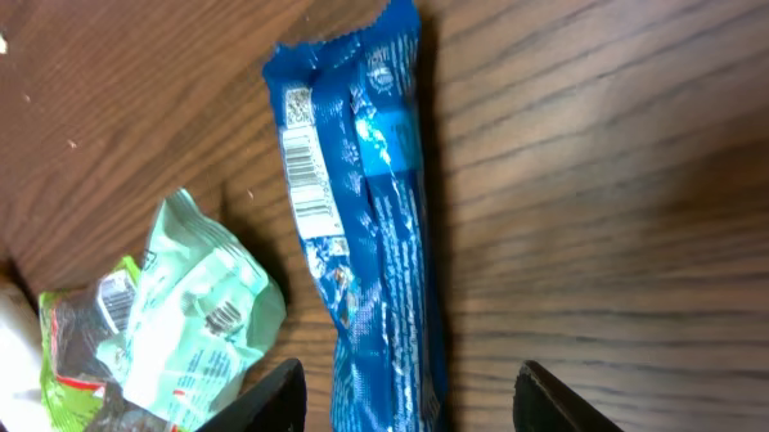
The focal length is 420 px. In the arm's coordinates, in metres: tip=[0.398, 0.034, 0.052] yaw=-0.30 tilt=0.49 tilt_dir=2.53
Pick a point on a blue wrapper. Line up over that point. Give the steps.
Blue wrapper: pixel (341, 79)
Going straight down, the gripper lands at: (487, 284)
Gap right in the image ≈ -0.038 m
Gap up in the image ≈ 0.068 m
Image right, in the arm's axes = (cos(yaw), sin(yaw)) = (cos(-0.30), sin(-0.30)) = (0.955, -0.296)
Image up, in the arm's axes = (-sin(yaw), cos(yaw)) = (0.296, 0.955)
Move = gap right · image right + gap up · image up = -0.038 · (0.955, -0.296) + 0.068 · (0.296, 0.955) = (-0.016, 0.076) m
New position = tip + move = (0.398, 0.034) + (-0.016, 0.076) = (0.382, 0.110) m
Length of the move = √((-0.016)² + 0.076²) = 0.078 m
Lined up before moving (within 0.02 m)? 0.078 ≥ 0.02, so no
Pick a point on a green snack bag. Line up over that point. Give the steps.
Green snack bag: pixel (210, 307)
Going straight down, the gripper lands at: (487, 284)
Gap right in the image ≈ -0.111 m
Gap up in the image ≈ -0.022 m
Image right, in the arm's axes = (cos(yaw), sin(yaw)) = (cos(-0.30), sin(-0.30)) = (0.955, -0.296)
Image up, in the arm's axes = (-sin(yaw), cos(yaw)) = (0.296, 0.955)
Move = gap right · image right + gap up · image up = -0.111 · (0.955, -0.296) + (-0.022) · (0.296, 0.955) = (-0.113, 0.012) m
New position = tip + move = (0.398, 0.034) + (-0.113, 0.012) = (0.285, 0.046) m
Length of the move = √((-0.113)² + 0.012²) = 0.114 m
Lined up before moving (within 0.02 m)? 0.114 ≥ 0.02, so no
